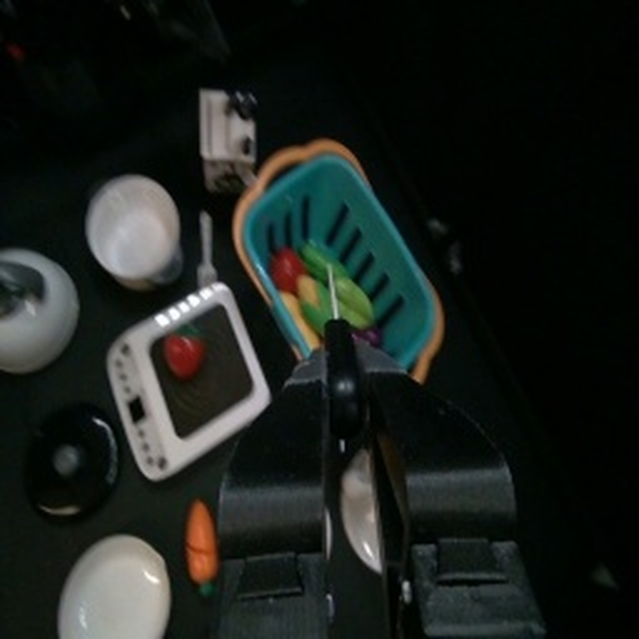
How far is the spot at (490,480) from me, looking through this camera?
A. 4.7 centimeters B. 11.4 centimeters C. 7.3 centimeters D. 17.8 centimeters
C
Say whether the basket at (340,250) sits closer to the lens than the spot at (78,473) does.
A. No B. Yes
A
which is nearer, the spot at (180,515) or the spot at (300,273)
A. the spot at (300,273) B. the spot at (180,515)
B
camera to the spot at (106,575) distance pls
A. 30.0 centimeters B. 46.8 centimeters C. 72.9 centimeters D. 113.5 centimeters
B
